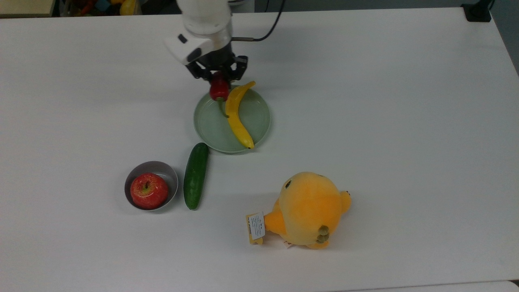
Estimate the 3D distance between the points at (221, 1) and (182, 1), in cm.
6.3
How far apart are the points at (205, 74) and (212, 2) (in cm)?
23.5
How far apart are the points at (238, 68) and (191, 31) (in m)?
0.17
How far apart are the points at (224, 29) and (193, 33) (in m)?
0.06
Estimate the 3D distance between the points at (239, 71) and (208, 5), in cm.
22.0
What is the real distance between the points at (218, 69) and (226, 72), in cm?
2.1
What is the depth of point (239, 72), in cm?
79.2
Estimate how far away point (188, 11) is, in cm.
59.2
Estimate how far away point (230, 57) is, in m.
0.75
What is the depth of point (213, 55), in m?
0.70
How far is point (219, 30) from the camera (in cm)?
64.1
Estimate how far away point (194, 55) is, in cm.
66.1
